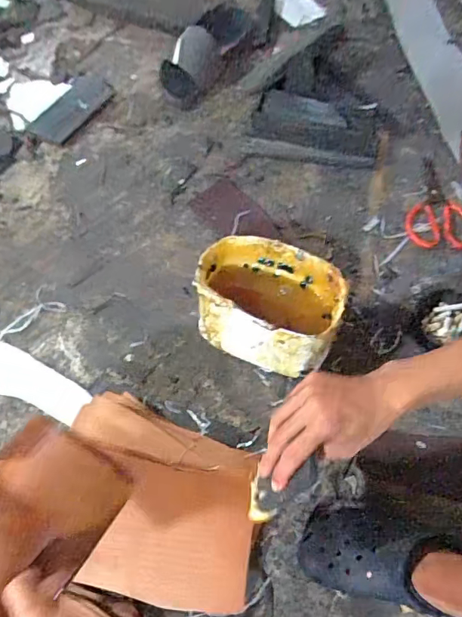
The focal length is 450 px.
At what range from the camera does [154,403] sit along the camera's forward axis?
63.7cm

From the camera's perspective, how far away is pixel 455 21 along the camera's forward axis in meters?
1.095

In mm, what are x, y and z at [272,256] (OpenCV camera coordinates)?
(57, -57, 673)

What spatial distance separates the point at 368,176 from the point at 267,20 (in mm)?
452

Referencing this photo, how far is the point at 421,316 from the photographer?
2.390 feet

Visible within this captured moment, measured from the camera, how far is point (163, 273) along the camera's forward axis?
2.594 ft

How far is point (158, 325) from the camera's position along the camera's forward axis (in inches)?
28.82

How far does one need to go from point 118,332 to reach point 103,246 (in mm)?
172

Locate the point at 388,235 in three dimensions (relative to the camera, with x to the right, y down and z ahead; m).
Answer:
(0.264, -0.102, 0.832)

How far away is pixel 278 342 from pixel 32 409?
375 mm

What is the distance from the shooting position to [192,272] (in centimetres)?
78.4

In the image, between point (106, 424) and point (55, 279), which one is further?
point (55, 279)

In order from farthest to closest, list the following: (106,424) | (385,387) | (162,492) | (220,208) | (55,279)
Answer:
(220,208) > (55,279) > (106,424) > (162,492) > (385,387)

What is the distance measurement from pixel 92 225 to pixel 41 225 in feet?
0.297

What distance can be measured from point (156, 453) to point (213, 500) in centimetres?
9.2

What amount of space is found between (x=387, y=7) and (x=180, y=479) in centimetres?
111.3

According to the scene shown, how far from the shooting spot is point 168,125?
3.245ft

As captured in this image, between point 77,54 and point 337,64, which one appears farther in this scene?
point 77,54

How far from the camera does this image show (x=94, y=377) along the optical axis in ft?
2.216

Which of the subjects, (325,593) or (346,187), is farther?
(346,187)

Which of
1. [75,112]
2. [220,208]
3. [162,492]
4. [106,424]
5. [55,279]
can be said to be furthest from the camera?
[75,112]

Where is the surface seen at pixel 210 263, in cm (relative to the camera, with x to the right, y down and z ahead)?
(-3.0, -4.6, 64.7)

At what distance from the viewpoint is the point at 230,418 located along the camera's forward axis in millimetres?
648
